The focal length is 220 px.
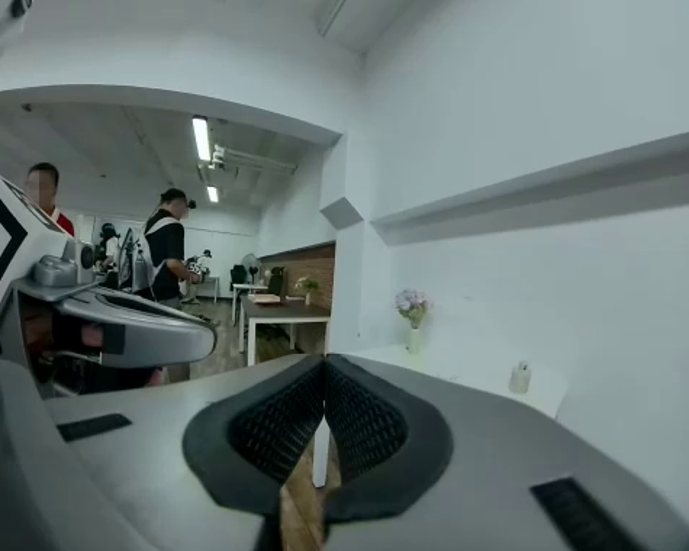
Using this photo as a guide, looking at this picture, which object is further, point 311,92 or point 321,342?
point 321,342

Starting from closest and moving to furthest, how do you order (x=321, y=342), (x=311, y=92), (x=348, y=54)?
(x=311, y=92) → (x=348, y=54) → (x=321, y=342)

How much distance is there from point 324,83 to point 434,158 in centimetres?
121.3

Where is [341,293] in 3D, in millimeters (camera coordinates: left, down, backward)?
(21, 139, -1674)

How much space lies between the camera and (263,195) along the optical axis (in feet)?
17.968

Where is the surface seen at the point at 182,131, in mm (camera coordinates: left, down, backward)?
(2879, -2537, -2793)

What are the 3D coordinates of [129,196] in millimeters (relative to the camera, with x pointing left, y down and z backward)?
(5507, -1916, -3898)

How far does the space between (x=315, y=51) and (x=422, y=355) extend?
7.952ft

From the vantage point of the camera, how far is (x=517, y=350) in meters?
0.759

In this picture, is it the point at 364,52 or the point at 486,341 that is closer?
the point at 486,341

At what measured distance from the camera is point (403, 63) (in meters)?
1.088

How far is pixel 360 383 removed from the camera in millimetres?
88

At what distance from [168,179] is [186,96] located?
16.632 ft

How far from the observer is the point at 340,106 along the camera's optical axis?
1.447 metres

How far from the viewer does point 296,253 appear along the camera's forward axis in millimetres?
3445

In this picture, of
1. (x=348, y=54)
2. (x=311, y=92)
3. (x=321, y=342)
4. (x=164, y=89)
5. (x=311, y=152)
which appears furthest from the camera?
(x=311, y=152)

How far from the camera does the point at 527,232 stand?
740mm

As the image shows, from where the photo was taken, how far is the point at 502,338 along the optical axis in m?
0.821

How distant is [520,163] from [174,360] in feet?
3.238

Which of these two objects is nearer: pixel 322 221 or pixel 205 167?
pixel 322 221

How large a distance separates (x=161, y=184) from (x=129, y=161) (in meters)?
1.028

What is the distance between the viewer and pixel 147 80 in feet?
2.546

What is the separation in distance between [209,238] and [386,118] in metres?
5.863
